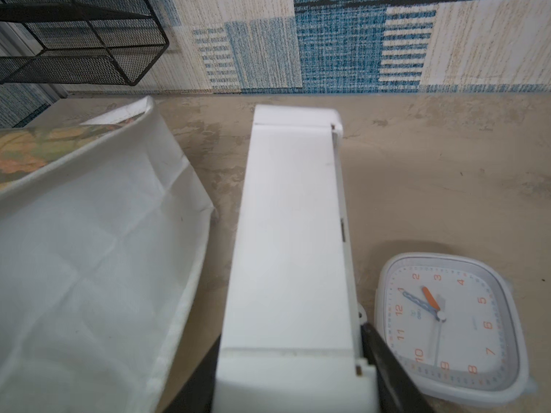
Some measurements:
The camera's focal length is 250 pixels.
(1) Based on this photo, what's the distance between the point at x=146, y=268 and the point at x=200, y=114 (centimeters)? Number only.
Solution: 36.5
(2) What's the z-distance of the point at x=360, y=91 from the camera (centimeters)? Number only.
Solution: 44.3
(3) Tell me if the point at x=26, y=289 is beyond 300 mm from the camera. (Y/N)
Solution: N
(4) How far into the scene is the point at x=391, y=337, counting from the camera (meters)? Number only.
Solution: 0.178
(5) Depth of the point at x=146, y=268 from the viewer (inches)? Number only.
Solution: 6.6
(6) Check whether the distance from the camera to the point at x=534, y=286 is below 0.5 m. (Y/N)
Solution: Y
